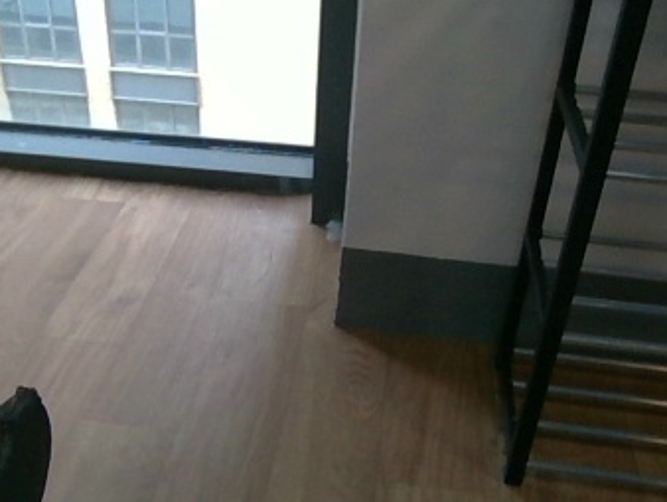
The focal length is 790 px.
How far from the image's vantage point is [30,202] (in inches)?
45.20

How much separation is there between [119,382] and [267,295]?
224mm

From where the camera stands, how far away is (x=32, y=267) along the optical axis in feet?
3.309

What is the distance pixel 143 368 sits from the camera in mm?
855

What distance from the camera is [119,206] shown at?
1.150 m

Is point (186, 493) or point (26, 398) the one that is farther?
point (186, 493)

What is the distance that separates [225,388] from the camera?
833mm

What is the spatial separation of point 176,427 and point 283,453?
11.3cm

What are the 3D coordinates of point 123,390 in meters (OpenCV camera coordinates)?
(-0.223, 0.148, 0.824)

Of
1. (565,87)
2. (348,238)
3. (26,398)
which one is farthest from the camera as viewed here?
(348,238)

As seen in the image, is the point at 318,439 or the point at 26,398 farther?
the point at 318,439

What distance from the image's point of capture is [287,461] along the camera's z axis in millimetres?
753

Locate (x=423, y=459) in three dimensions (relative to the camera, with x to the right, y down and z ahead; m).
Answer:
(0.085, 0.199, 0.759)

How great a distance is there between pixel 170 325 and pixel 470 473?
1.262 feet

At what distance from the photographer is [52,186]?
46.94 inches

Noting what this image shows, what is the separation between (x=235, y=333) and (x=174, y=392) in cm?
11.6

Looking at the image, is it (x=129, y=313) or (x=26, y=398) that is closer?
(x=26, y=398)

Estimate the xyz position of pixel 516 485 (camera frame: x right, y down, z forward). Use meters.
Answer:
(0.167, 0.216, 0.733)

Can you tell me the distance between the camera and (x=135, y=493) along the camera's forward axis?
715mm

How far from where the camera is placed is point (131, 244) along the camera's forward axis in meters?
1.063

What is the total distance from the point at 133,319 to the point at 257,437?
0.243 metres

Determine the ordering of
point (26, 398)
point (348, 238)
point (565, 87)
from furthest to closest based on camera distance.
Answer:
point (348, 238) > point (565, 87) > point (26, 398)

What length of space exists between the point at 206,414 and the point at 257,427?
0.057m
